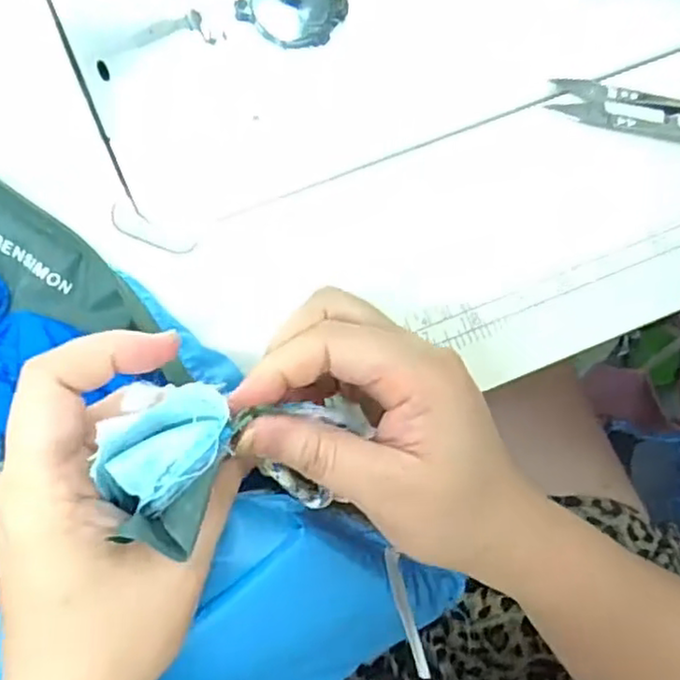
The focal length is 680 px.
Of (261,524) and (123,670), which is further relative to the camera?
(261,524)

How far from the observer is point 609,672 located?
0.284 meters

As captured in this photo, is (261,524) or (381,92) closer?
(261,524)

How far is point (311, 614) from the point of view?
11.82 inches

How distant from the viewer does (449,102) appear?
0.343m

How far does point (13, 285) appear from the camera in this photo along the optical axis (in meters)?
0.291

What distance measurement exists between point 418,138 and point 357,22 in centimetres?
6.4

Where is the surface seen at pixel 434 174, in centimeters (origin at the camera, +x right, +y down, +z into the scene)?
(4.6, -8.0, 33.8)

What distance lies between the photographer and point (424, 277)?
32.1cm

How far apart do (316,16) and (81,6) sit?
0.110m

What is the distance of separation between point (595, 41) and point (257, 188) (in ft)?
0.625

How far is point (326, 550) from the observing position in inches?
10.79

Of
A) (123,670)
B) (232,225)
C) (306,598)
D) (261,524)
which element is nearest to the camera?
(123,670)

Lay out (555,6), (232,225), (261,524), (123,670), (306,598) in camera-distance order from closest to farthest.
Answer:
(123,670), (261,524), (306,598), (232,225), (555,6)

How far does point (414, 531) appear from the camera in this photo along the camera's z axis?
22.5 cm

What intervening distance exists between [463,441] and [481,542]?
0.124 feet

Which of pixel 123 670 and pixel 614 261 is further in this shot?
pixel 614 261

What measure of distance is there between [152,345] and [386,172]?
0.541 feet

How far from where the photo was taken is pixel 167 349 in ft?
0.732

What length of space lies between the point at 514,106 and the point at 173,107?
0.167m

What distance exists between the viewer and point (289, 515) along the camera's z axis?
256mm

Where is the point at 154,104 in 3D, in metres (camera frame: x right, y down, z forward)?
(-0.086, -0.110, 0.330)

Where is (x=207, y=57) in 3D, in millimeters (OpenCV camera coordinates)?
(-63, -134, 336)
